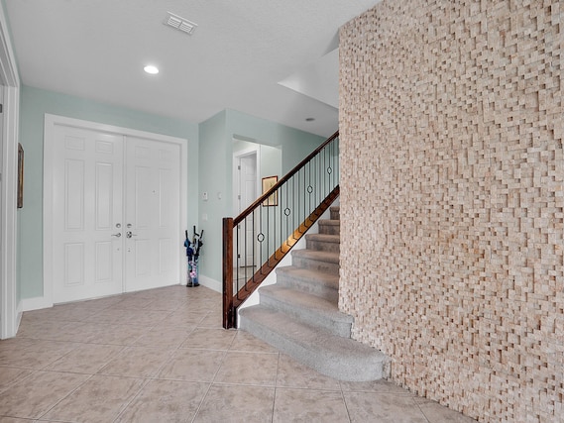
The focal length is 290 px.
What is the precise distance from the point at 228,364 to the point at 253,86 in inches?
112

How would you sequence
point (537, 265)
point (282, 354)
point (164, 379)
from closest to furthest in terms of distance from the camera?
point (537, 265) < point (164, 379) < point (282, 354)

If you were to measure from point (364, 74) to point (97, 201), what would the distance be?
3.50 meters

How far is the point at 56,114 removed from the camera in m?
3.32

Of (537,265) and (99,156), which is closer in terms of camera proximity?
(537,265)

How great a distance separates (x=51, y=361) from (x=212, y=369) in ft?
4.02

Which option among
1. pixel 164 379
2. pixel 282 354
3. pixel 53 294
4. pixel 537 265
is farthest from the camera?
pixel 53 294

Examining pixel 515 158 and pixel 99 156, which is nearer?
pixel 515 158

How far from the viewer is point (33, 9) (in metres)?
1.99

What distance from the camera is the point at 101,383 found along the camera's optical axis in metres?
1.80

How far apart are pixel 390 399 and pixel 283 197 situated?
3574 millimetres

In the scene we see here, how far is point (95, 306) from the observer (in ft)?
10.8

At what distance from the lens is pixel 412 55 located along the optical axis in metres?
1.87

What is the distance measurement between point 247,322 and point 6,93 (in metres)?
2.99

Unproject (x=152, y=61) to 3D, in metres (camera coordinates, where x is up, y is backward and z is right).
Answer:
(1.45, -2.72, -1.26)

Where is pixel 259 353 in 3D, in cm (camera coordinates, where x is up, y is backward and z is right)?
(-112, -226, -18)

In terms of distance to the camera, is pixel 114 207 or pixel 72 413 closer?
pixel 72 413

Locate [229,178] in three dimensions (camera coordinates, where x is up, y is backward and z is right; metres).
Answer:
(0.45, -3.95, -0.73)

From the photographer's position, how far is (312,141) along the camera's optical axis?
5.37 metres

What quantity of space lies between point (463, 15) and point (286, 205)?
340 centimetres

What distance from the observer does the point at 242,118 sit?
415 centimetres

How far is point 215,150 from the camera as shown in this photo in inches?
163

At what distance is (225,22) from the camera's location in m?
2.23
